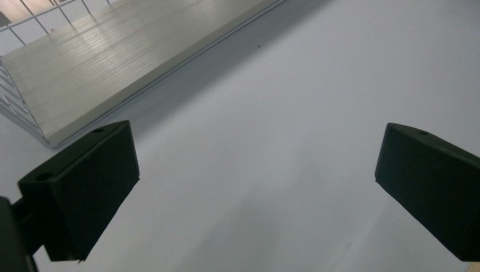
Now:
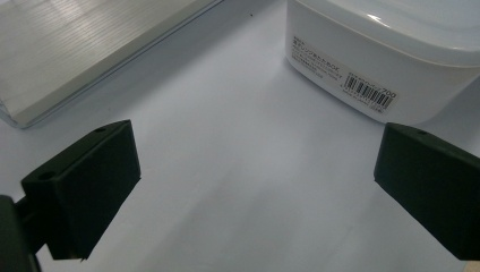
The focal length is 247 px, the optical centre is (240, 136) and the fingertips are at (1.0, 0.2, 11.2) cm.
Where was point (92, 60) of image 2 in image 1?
[116, 88]
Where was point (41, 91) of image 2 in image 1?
[71, 115]
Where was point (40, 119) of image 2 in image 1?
[69, 140]
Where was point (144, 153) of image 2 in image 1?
[160, 171]
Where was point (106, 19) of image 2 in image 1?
[130, 51]
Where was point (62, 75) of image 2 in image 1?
[90, 101]
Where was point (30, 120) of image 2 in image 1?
[60, 141]
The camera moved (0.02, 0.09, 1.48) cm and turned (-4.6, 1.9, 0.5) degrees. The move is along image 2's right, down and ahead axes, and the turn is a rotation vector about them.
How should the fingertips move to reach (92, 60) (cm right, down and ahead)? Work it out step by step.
Same point in image 1: (116, 88)
Lens distortion: small
Corrected for the turn = (116, 88) rotated by (4.6, -1.9, -0.5) degrees = (103, 67)
Shift in x = 103 - 92 = 11 px
Pixels from centre = 103 - 240 = -137 px
Depth = (focal length × move right - pixels from centre × move ahead) / shift = (247 × 0.02 - (-137) × 1.48) / 11 = (4.94 - (-202.76)) / 11 = 207.7 / 11 = 18.9 cm
Right of the camera ≈ -11.5 cm
Down from the camera ≈ -5.9 cm
From the fingertips = (right, down, depth) - fingertips = (-11.5, -5.9, 18.9) - (1.0, 0.2, 11.2) = (-12.5, -6.1, 7.7) cm
If I closed now, would that point be between the fingertips? no
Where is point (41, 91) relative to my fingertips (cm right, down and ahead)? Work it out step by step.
Same point in image 1: (71, 115)
Lens distortion: small
Corrected for the turn = (71, 115) rotated by (4.6, -1.9, -0.5) degrees = (57, 96)
Shift in x = 57 - 41 = 16 px
Pixels from centre = 57 - 240 = -183 px
Depth = (focal length × move right - pixels from centre × move ahead) / shift = (247 × 0.02 - (-183) × 1.48) / 16 = (4.94 - (-270.84)) / 16 = 275.78 / 16 = 17.2 cm
Right of the camera ≈ -14.0 cm
Down from the camera ≈ -3.2 cm
From the fingertips = (right, down, depth) - fingertips = (-14.0, -3.2, 17.2) - (1.0, 0.2, 11.2) = (-15.0, -3.4, 6.0) cm
If I closed now, would that point be between the fingertips? no
